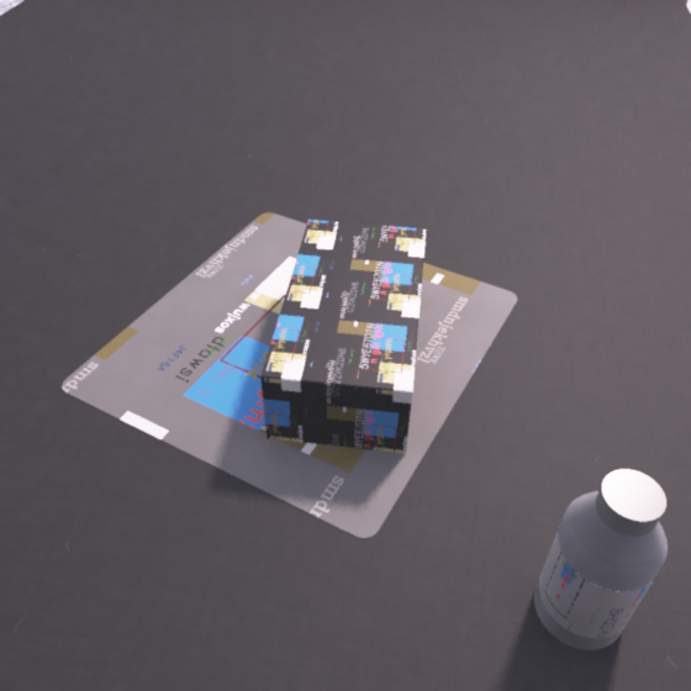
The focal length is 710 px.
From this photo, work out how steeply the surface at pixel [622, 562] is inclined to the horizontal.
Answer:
60 deg
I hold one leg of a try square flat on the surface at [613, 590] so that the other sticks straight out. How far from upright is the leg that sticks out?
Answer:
90 deg
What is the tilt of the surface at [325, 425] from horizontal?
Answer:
90 deg
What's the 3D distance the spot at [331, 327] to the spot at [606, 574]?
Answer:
241 mm
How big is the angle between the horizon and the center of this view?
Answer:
43 deg
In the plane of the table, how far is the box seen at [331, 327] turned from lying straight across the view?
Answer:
83 deg
